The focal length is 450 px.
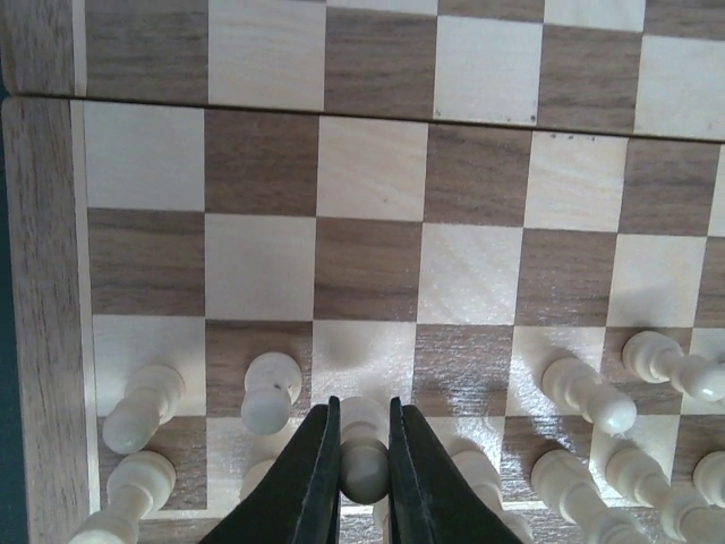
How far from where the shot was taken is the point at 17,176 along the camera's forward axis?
11.6cm

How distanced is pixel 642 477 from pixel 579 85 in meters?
0.120

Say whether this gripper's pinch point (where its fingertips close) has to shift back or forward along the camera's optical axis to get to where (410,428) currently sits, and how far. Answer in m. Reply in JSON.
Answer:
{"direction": "back", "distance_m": 0.018}

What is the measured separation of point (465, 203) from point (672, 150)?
0.218ft

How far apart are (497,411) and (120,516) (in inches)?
4.22

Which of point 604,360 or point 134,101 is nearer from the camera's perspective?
point 134,101

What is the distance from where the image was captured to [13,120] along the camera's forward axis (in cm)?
11.4

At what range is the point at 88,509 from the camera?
0.426 feet

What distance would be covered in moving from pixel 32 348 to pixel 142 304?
3.2 cm

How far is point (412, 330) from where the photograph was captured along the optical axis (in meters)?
0.133

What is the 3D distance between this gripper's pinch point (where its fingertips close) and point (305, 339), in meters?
0.041

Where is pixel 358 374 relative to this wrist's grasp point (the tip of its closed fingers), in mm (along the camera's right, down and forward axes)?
(-2, -3, 37)

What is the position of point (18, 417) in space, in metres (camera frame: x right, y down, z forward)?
(-0.117, 0.048, 0.148)

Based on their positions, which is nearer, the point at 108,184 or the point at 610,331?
the point at 108,184

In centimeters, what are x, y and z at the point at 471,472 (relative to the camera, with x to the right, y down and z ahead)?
(3.2, 5.9, 13.3)

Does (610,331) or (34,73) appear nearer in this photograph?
(34,73)

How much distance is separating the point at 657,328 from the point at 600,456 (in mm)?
46

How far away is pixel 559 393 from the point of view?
0.132 meters

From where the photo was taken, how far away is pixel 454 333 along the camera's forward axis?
0.134 metres

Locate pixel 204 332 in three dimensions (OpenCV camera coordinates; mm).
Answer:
(-45, 17, 126)

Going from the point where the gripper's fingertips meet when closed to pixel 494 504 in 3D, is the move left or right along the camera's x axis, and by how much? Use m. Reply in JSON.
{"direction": "right", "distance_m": 0.035}

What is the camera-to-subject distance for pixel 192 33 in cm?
11.5

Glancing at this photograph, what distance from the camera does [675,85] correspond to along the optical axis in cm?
13.0

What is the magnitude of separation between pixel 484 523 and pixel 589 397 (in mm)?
83

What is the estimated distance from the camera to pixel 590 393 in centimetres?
12.1
